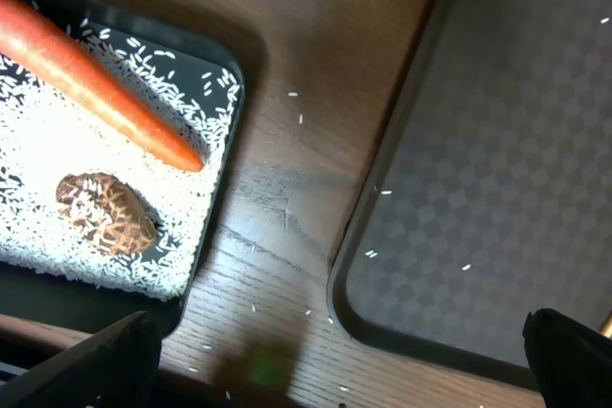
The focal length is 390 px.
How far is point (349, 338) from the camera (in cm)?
29.0
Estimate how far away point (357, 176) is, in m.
0.27
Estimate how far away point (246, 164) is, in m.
0.26
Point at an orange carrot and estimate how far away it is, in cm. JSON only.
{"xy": [18, 30], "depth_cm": 20.5}
